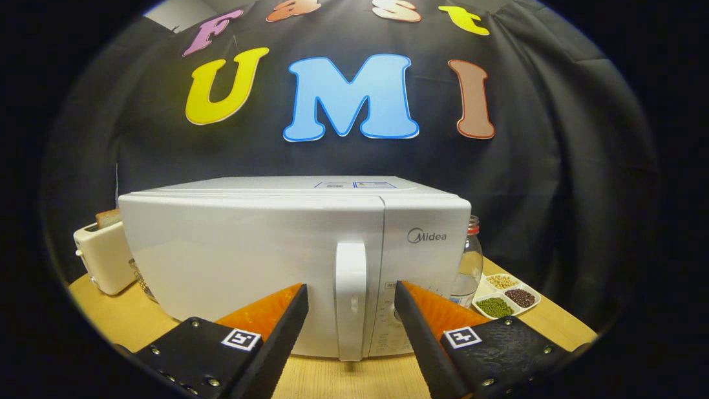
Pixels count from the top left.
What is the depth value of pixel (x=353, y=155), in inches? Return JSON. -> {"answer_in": 19.3}
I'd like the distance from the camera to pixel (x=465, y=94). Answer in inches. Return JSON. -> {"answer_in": 18.3}
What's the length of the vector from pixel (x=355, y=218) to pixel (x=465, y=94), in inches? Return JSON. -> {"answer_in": 22.6}
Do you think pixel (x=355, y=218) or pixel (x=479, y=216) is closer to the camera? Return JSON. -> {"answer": "pixel (x=355, y=218)"}
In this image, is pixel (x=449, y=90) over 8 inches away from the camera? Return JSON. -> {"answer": true}
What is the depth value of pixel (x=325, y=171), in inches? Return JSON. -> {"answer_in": 19.5}
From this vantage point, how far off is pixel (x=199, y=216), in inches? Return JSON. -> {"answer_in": 5.3}
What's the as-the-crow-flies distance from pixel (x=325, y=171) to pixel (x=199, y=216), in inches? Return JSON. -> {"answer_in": 14.8}
